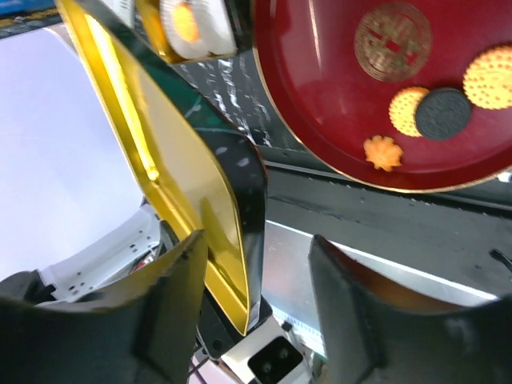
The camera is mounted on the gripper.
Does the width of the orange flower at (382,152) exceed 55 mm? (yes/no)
No.
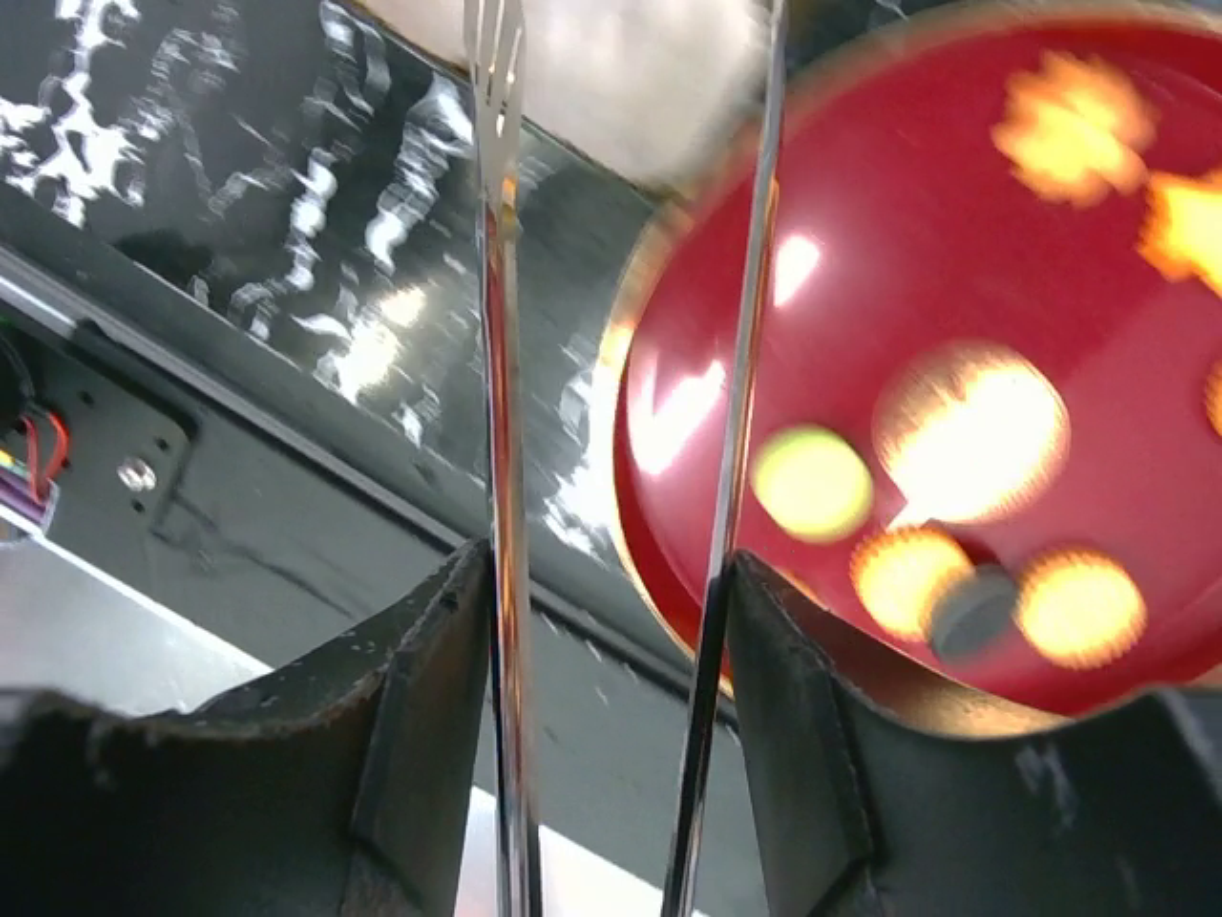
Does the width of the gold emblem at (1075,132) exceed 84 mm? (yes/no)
No.
